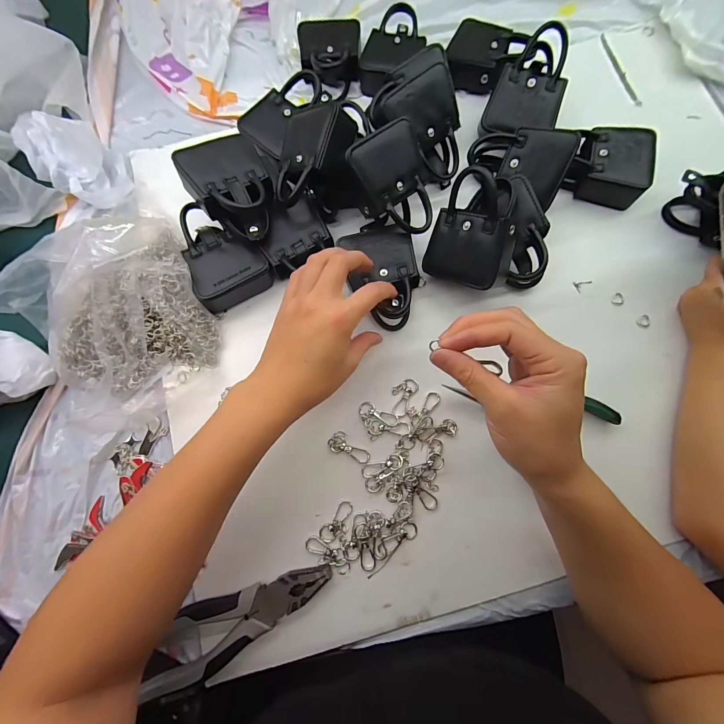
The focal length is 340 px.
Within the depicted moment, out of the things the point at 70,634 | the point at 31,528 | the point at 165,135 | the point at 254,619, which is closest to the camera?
the point at 70,634

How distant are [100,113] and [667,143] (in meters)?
0.677

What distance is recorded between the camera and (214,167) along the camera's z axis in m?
0.318

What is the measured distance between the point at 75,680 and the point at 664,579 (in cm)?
37.3

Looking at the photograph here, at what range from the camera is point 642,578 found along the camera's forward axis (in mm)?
235

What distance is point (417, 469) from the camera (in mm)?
321

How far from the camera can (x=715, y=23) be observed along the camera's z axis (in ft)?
1.330

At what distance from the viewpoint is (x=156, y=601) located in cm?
22.2

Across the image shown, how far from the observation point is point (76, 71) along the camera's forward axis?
1.389 feet

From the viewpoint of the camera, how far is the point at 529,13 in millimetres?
445

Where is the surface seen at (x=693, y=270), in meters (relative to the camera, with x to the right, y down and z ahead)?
(0.342, -0.094, 0.352)

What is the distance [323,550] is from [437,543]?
103 millimetres

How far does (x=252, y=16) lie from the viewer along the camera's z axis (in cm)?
45.6

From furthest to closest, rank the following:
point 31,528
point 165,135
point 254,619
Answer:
point 165,135
point 31,528
point 254,619

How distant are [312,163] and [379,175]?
6.6 centimetres

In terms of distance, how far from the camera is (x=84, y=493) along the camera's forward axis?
0.327m

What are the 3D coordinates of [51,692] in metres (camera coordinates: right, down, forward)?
(-0.163, 0.174, 0.179)

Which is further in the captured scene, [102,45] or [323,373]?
[102,45]

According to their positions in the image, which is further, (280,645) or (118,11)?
(118,11)

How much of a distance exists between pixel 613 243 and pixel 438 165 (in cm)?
20.7

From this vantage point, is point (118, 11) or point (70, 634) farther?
point (118, 11)

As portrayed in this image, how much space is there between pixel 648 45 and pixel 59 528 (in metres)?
0.844

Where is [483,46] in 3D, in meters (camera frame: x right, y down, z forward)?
(0.139, -0.361, 0.392)
